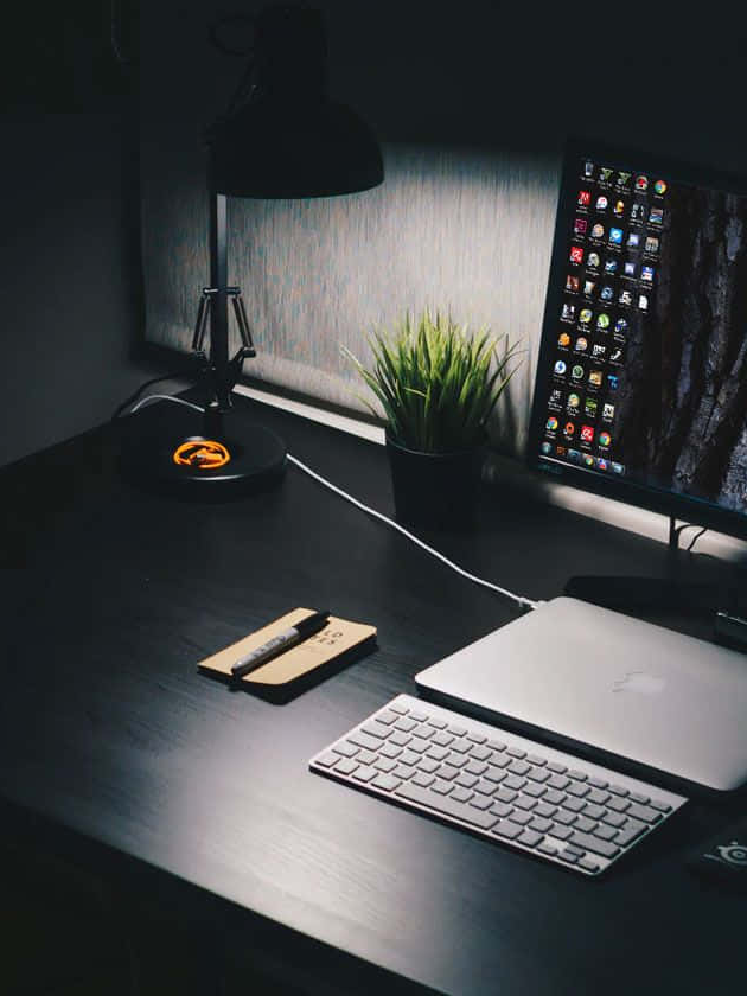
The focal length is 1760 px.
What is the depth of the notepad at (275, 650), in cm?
175.9
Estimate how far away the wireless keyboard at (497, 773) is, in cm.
153.8
